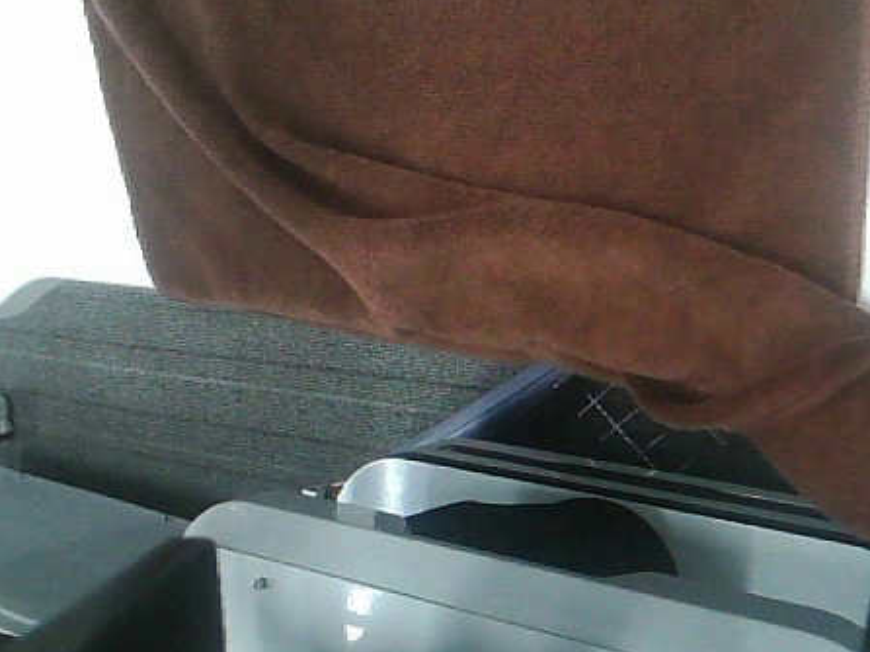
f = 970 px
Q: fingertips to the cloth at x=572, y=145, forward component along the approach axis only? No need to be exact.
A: Around 21 centimetres.
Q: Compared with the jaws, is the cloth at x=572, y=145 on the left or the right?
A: Right.
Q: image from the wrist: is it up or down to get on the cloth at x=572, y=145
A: Up.
